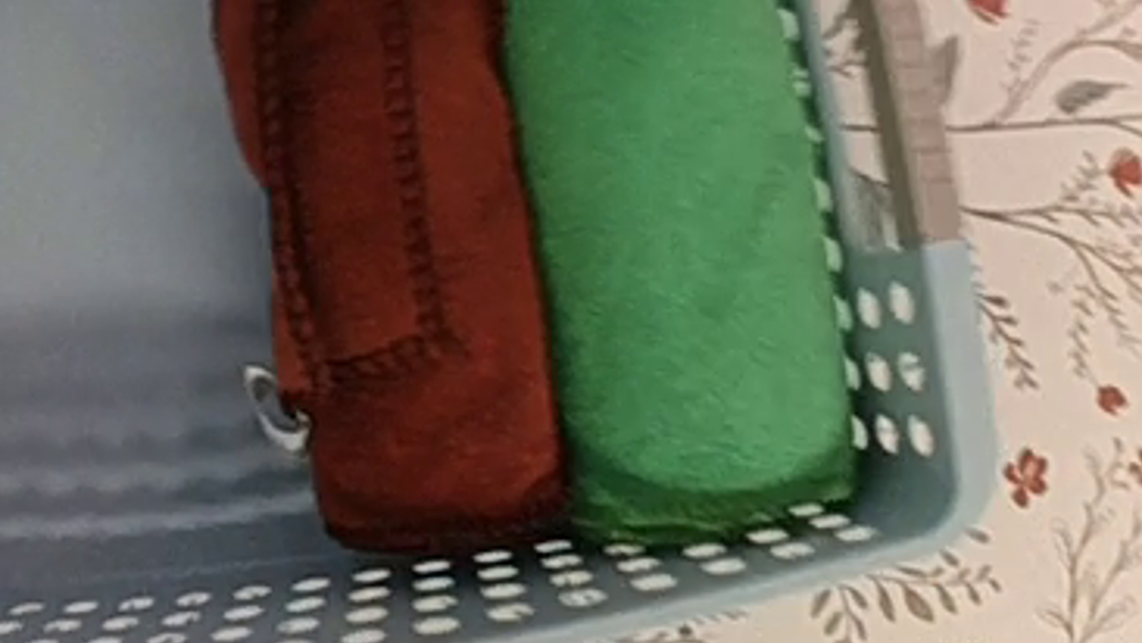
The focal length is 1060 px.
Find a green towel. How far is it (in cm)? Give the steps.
Pixel: (647, 54)
Edge pixels: (533, 216), (808, 175)
Span in pixels = sqrt((808 - 533)^2 + (216 - 175)^2) = 278 px
True span: about 6.1 cm
Distance from the camera = focal length * true span / span in pixels = 1060 * 6.1 / 278 = 23.3 cm
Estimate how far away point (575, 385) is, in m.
0.224
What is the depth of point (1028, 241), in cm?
31.4
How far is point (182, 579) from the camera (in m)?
0.240
